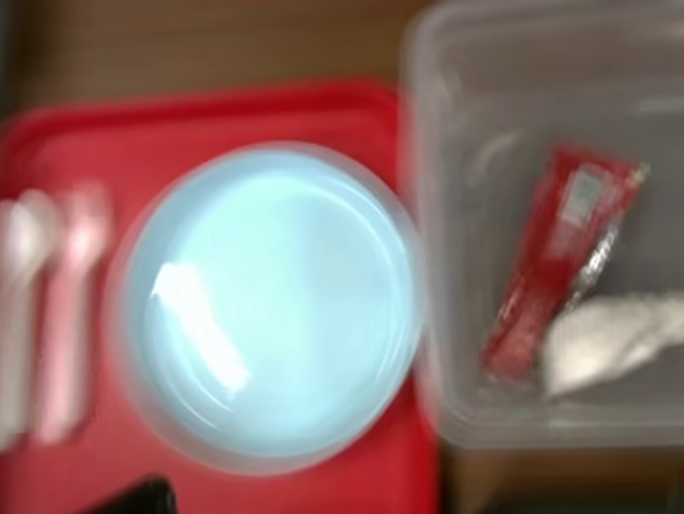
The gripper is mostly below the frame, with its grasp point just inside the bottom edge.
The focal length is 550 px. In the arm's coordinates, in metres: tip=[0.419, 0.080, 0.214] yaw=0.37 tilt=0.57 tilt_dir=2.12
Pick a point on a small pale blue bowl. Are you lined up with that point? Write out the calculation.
Small pale blue bowl: at (267, 320)
Where the gripper would land: (464, 416)
Offset right in the picture: about -0.121 m
Offset up in the picture: about 0.055 m
Picture right, in the arm's axes = (cos(yaw), sin(yaw)) = (cos(0.37), sin(0.37)) = (0.932, 0.362)
Picture up, in the arm's axes = (-sin(yaw), cos(yaw)) = (-0.362, 0.932)
Move = offset right * picture right + offset up * picture up = -0.121 * (0.932, 0.362) + 0.055 * (-0.362, 0.932) = (-0.133, 0.007) m
Target = tip + move = (0.419, 0.080) + (-0.133, 0.007) = (0.286, 0.087) m
Length of the move = sqrt((-0.133)^2 + 0.007^2) = 0.133 m
Lined up (within 0.02 m)? 0.133 >= 0.02, so no
